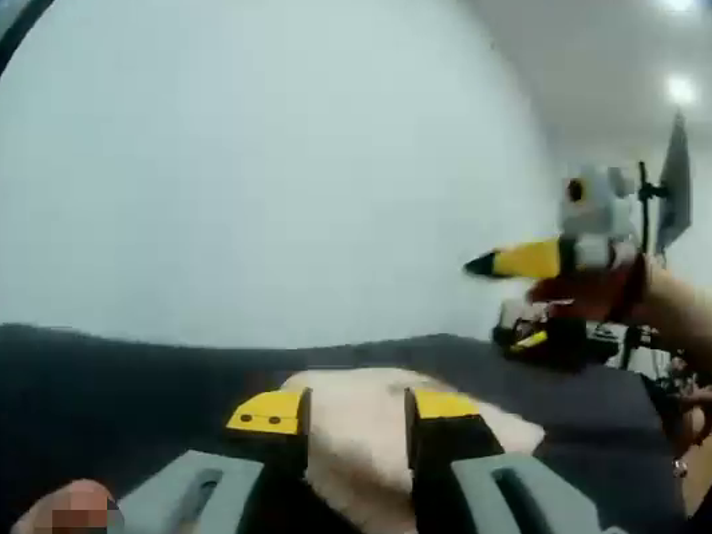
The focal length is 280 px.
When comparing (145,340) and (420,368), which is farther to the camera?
(420,368)

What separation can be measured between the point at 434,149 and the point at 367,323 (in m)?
0.56

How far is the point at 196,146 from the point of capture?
383 millimetres

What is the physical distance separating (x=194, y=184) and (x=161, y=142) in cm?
9.5

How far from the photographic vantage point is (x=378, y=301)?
2.319 ft

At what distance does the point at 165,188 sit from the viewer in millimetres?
360

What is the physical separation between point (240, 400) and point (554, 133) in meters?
2.30

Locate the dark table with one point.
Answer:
(97, 371)

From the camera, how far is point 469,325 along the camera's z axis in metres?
1.08

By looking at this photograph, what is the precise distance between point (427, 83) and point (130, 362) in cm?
102.7

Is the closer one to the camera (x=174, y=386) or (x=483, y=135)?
(x=174, y=386)

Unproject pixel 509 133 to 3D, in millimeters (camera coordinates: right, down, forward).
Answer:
(827, -722, 1244)

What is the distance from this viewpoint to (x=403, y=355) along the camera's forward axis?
623 mm

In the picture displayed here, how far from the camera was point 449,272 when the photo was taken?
921mm

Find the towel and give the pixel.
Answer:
(384, 438)

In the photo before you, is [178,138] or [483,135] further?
[483,135]

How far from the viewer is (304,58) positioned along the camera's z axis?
1.590ft

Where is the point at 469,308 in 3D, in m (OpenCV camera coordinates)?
(0.450, 0.165, 1.060)

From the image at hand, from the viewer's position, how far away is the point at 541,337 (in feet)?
2.06
